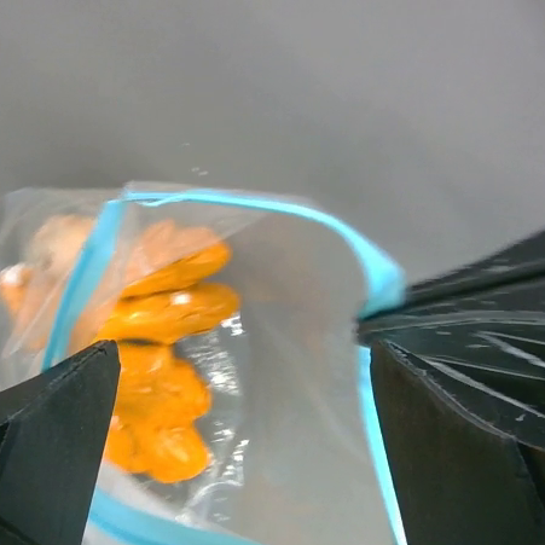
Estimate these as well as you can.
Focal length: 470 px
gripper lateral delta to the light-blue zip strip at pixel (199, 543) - Left by 0.022 meters.
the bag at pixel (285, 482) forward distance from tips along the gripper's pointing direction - 0.009 meters.
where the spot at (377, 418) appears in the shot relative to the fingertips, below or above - Below.
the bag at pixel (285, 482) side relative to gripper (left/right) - Right.
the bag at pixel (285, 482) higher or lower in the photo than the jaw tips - Lower.
